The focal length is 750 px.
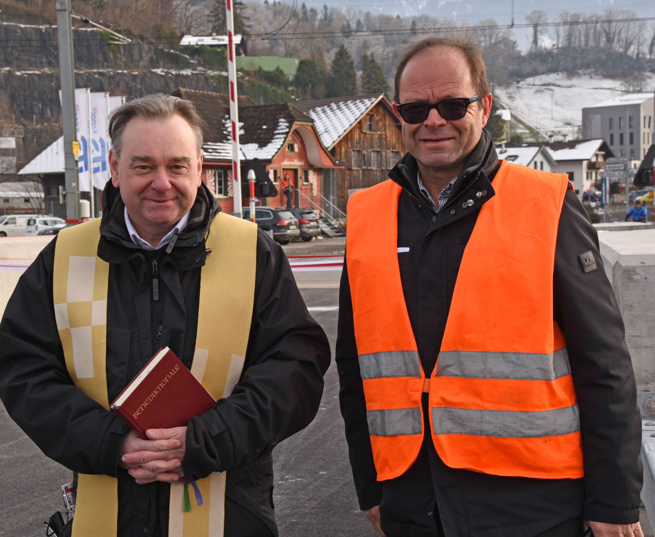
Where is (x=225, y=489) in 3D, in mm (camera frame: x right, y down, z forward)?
(-336, 729, 2465)

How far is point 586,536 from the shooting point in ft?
7.19

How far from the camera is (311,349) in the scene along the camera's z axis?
103 inches

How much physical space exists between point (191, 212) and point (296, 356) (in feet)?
2.09

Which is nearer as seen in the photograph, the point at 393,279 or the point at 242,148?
the point at 393,279

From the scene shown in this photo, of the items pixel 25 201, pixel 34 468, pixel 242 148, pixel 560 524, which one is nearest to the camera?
pixel 560 524

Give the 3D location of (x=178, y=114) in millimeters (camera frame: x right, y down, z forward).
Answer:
(-521, -538, 2625)

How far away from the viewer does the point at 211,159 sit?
39821mm

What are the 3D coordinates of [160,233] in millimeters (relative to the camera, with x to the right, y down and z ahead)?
(-585, -123, 2631)

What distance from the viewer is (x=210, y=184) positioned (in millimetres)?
40816

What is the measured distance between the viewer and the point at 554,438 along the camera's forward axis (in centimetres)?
222

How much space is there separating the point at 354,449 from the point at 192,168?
114cm

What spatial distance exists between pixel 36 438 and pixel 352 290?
1130mm

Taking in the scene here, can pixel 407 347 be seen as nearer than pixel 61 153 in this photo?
Yes

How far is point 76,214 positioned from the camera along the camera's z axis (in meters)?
14.6

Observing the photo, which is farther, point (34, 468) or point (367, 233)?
point (34, 468)

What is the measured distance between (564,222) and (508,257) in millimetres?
209

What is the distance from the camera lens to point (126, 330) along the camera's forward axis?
8.18ft

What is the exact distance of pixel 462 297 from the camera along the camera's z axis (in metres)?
2.29

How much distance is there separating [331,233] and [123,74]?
4117 cm

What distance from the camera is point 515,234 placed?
2.30 meters

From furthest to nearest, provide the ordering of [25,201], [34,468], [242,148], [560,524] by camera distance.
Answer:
[25,201] → [242,148] → [34,468] → [560,524]

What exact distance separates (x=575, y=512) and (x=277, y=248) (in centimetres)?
134
